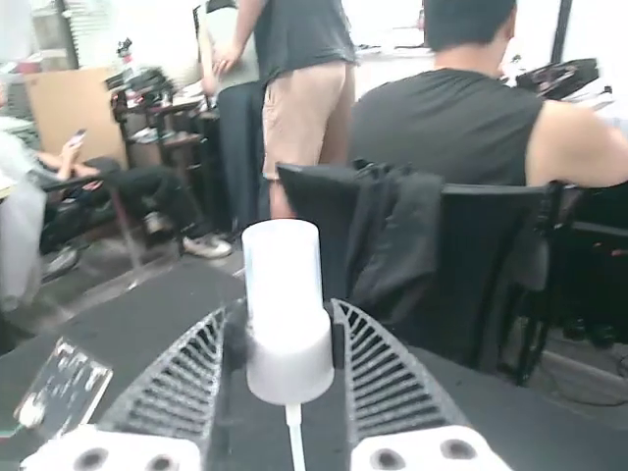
Compared with the point at 180,225, is the point at 162,335 closer to the camera?
yep
Can you tell how far the point at 70,99 is from the camera? Reply in plain English.
Maybe 2.15 meters.
Compute the depth of the point at 379,20 in camera coordinates. Reply in plain English.
Around 2.10 meters.
Along the viewing direction, how far away is the point at 151,49? Reply in plain English.
2.68 meters from the camera.
